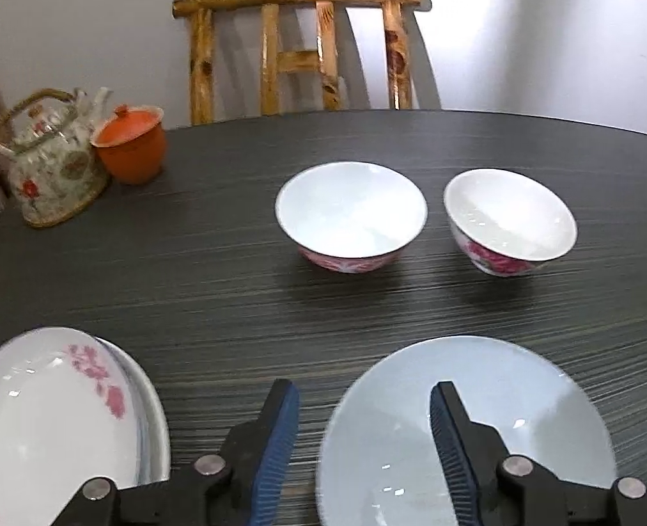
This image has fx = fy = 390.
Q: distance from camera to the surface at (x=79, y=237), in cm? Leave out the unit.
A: 35
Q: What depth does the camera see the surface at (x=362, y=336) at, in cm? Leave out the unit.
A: 26
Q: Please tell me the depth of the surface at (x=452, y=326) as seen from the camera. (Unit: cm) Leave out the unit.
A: 27
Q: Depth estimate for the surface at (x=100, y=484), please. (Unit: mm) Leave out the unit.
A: 65
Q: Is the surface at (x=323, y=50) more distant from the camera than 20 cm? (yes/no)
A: yes
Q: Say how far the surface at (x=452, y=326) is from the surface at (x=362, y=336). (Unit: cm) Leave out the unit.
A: 7
